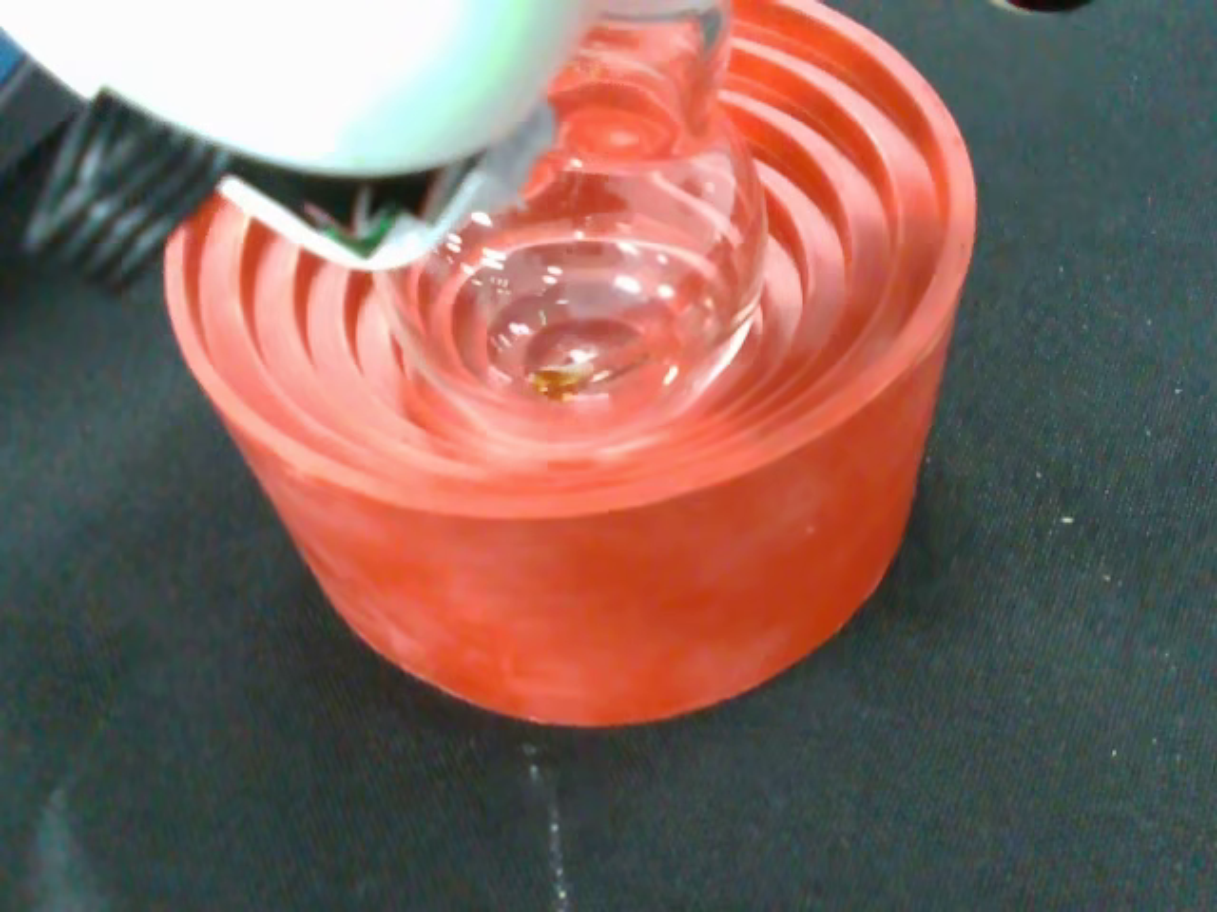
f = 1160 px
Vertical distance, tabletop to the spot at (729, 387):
3 centimetres
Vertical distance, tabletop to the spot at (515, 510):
5 centimetres
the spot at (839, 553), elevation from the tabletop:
2 centimetres
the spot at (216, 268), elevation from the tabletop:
4 centimetres
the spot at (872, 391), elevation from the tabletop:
5 centimetres
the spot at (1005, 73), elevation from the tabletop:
0 centimetres
